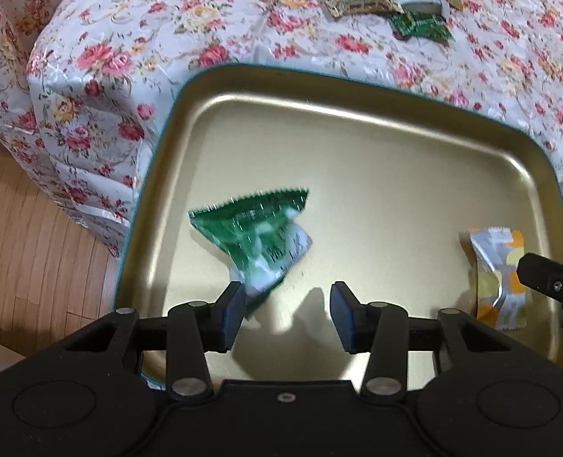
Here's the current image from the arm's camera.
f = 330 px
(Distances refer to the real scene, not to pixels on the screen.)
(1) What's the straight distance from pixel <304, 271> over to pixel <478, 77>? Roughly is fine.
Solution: approx. 23 cm
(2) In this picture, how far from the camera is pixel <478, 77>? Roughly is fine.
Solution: approx. 23 cm
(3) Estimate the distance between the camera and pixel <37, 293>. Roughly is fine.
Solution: approx. 70 cm
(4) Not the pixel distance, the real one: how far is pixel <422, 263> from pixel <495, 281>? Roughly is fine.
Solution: approx. 6 cm
